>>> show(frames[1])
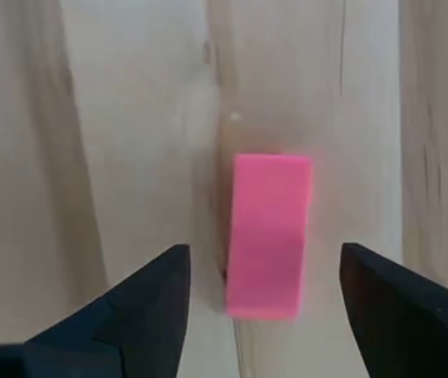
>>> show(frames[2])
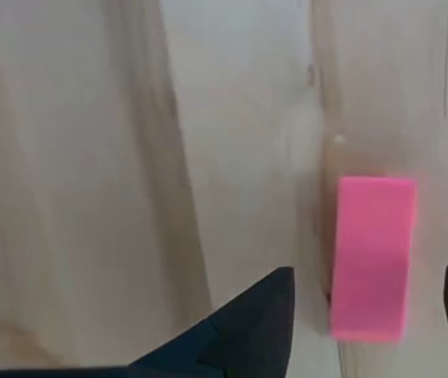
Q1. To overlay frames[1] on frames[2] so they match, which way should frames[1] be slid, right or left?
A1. Right.

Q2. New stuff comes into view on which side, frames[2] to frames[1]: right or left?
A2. Right.

